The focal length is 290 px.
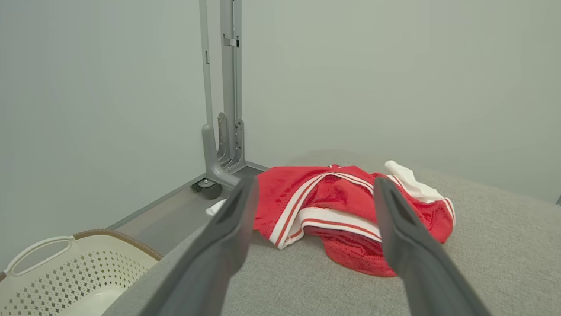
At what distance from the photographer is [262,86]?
3.152ft

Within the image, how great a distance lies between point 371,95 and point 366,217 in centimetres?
58.9

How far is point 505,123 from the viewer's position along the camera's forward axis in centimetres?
65.0

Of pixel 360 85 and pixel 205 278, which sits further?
pixel 360 85

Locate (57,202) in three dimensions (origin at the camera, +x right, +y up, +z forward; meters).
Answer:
(-0.459, -0.092, 0.623)

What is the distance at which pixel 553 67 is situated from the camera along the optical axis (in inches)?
22.45

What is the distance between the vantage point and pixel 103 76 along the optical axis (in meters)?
0.639

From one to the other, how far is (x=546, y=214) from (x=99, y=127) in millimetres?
832

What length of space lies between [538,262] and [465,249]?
0.077 meters

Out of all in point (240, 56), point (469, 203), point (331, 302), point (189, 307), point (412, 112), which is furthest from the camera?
point (240, 56)

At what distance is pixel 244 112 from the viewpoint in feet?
3.398

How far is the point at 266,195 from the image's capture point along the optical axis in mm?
327

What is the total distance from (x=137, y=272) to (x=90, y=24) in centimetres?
51.3

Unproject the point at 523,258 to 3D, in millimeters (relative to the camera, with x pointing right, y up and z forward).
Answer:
(267, -110, 285)

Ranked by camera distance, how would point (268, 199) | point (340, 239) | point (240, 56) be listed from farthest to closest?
1. point (240, 56)
2. point (268, 199)
3. point (340, 239)

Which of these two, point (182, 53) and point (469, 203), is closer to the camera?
point (469, 203)

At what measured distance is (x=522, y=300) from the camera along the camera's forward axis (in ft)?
0.782

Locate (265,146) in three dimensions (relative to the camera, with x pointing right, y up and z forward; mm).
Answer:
(-52, 42, 1042)

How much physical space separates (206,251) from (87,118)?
68.4 centimetres

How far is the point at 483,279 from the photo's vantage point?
26.1 cm

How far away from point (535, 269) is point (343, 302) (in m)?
0.213

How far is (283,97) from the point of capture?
936 mm
